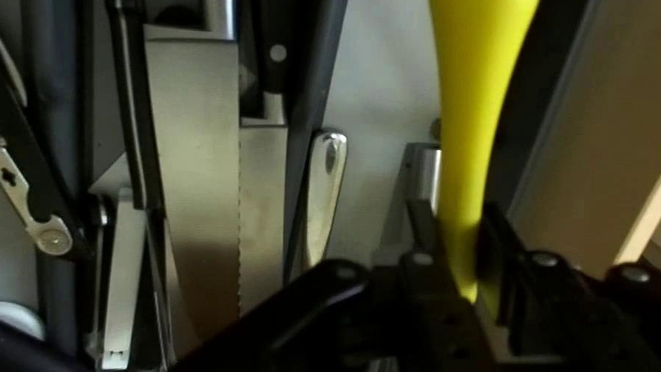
Prompt: what depth is the corkscrew @ [7, 110] at
In inches, please. Leave out the unit.
Response: 9.0

Prompt: How far back from the lens is the spot at [596, 320] in inches? Leave out the unit.
Response: 3.8

Prompt: How far off is the spot at [155, 128] from the grey tray @ [51, 58] in inches? Leave out the unit.
Response: 1.9

